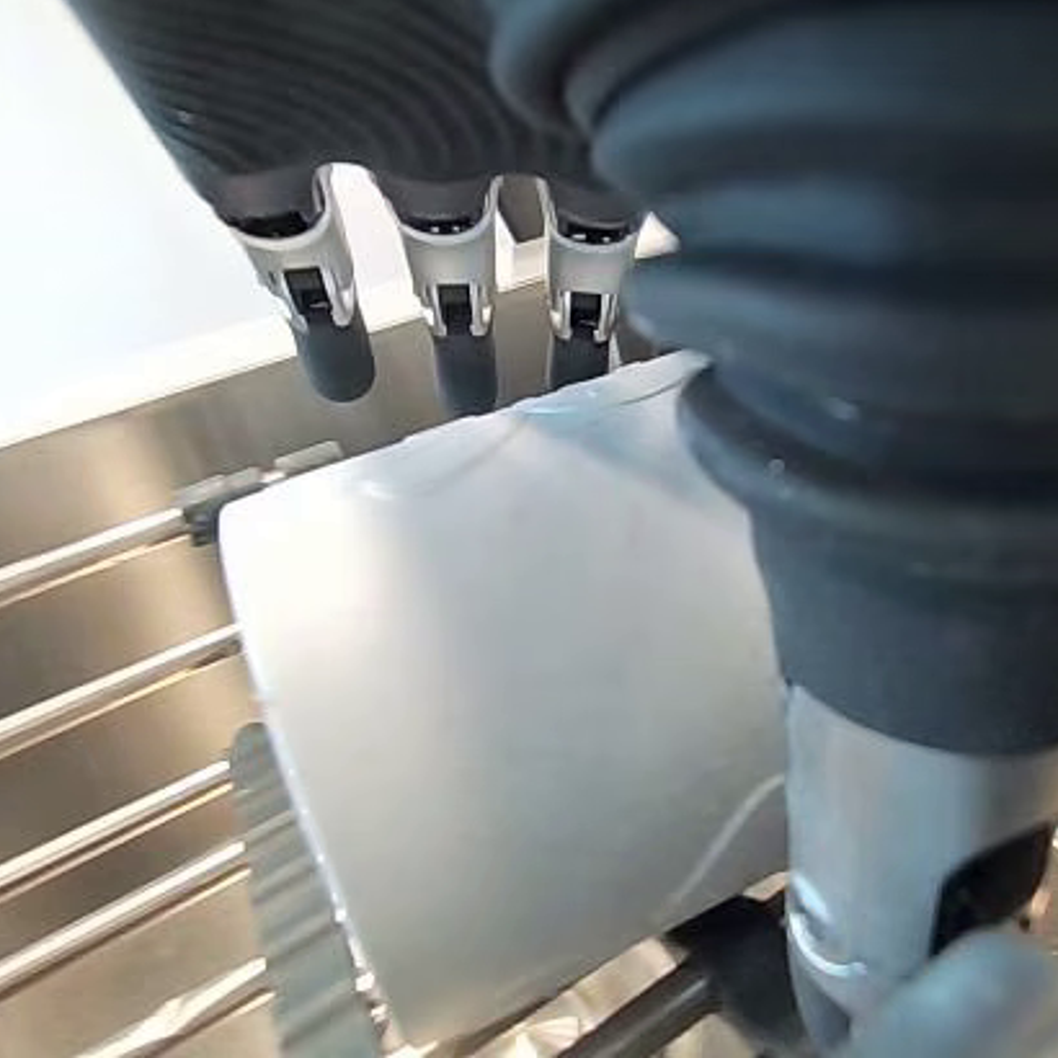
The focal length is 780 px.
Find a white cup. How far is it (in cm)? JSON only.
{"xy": [504, 708], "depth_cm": 8.3}
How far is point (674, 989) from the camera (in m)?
0.092
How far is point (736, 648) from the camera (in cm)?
8.6
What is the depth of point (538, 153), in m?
0.083
